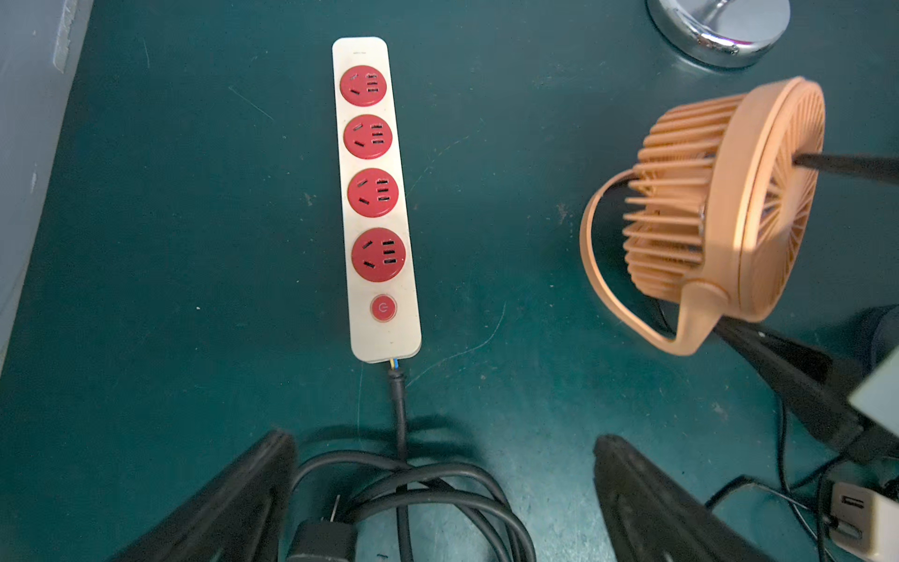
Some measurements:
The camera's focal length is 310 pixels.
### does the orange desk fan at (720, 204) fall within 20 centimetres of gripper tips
Yes

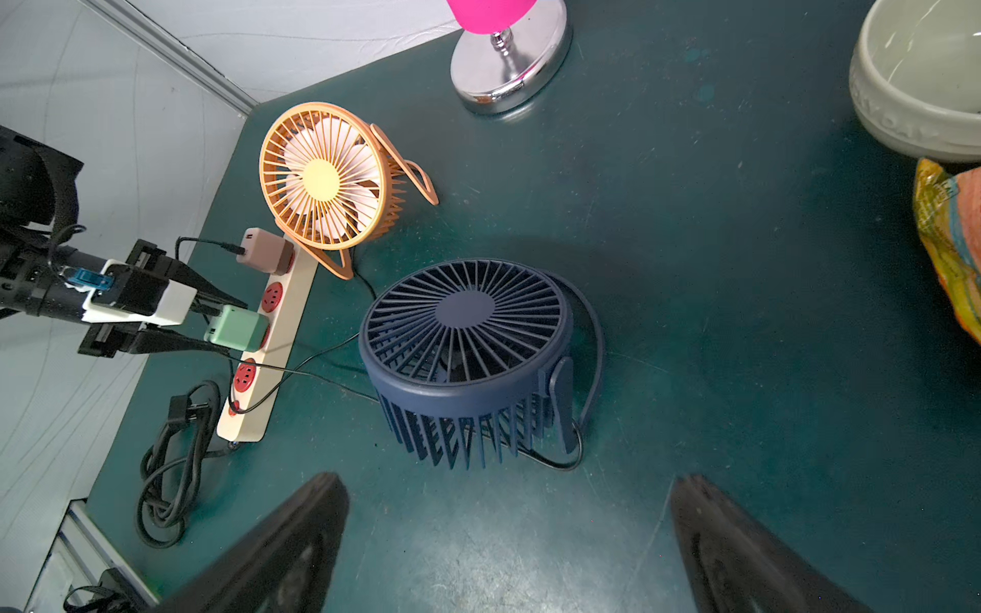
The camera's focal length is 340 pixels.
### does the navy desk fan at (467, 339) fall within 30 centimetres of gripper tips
Yes

